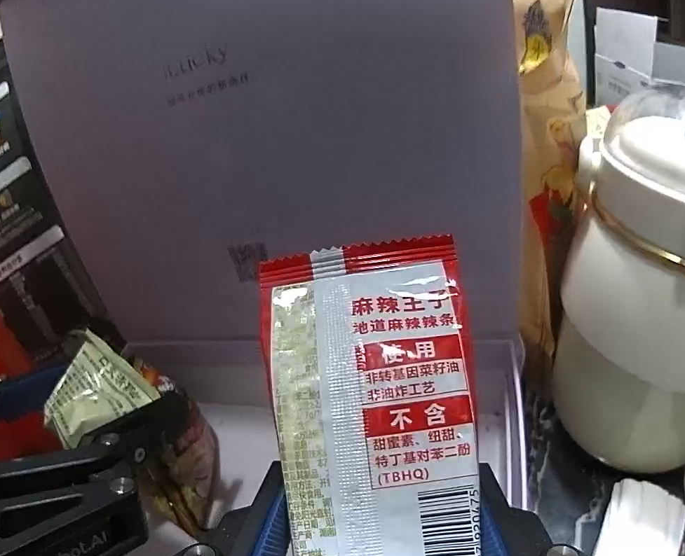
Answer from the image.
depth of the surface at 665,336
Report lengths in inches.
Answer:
4.3
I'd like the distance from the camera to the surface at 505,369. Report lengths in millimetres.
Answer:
178
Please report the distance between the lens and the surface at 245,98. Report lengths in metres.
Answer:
0.145
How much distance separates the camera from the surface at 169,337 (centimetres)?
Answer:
22.8
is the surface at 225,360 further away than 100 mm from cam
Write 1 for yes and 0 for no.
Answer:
1
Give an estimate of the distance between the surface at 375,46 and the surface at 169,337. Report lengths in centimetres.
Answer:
18.2
